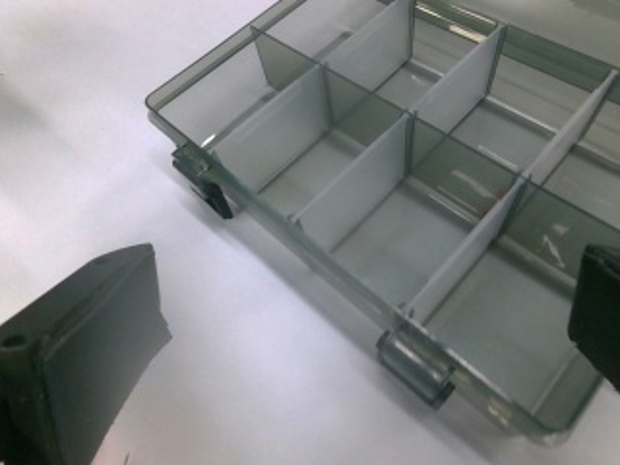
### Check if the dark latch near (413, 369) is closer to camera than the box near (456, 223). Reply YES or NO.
YES

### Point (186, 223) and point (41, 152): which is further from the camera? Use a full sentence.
Between point (186, 223) and point (41, 152), the greater distance from the camera belongs to point (41, 152).

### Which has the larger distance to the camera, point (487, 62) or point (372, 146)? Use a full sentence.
Checking point (487, 62) against point (372, 146), the farther from the camera turns out to be point (487, 62).

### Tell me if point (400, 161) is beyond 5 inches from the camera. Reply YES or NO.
YES

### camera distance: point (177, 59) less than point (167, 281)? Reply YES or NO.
NO

